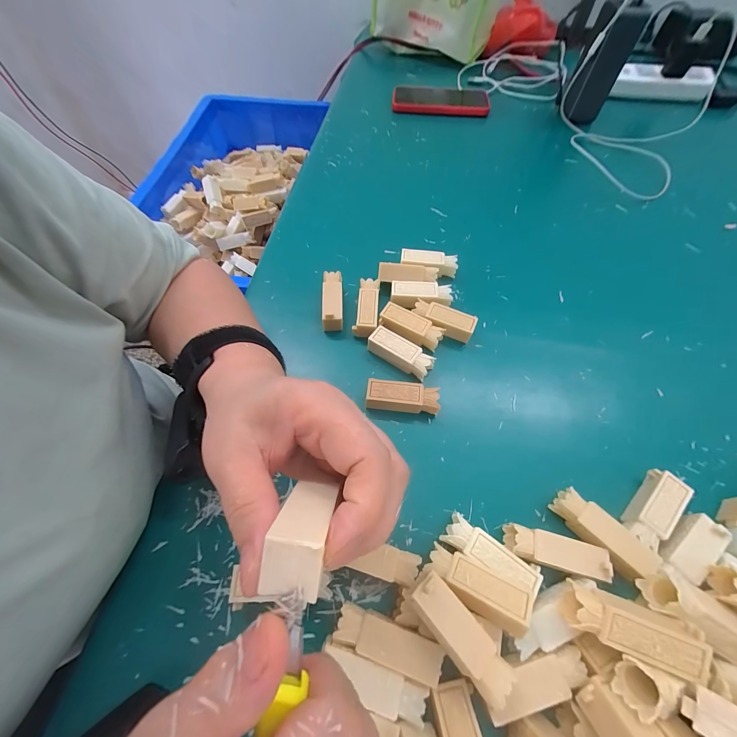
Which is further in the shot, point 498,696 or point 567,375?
point 567,375

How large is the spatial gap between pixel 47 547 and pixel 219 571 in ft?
0.32

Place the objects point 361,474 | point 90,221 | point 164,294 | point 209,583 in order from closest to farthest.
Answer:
point 361,474 → point 90,221 → point 209,583 → point 164,294

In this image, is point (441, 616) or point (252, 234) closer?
point (441, 616)

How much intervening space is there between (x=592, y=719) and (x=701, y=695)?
2.06 inches

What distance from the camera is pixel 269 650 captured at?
9.0cm

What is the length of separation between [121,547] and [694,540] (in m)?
0.37

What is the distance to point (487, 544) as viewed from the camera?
208 mm

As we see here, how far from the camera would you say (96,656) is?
189 millimetres

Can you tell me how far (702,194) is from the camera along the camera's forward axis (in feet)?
1.40

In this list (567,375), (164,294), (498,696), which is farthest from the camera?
(567,375)

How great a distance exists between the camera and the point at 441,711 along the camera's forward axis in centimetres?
16.8

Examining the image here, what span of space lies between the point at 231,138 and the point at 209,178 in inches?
15.56

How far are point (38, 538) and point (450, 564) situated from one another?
8.80 inches

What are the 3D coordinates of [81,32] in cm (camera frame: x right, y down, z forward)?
(-88.2, -103.1, 96.2)

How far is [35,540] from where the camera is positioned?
0.15 meters

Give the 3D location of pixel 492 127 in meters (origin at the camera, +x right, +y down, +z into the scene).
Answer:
(0.232, -0.453, 0.588)

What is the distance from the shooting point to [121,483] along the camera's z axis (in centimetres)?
18.8

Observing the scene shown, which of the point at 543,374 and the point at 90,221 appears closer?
the point at 90,221

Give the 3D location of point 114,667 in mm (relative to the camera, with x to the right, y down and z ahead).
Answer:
(-152, 178, 187)

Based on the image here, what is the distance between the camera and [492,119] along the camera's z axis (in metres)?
0.58

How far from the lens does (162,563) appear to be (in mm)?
215

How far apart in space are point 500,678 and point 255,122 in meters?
1.08
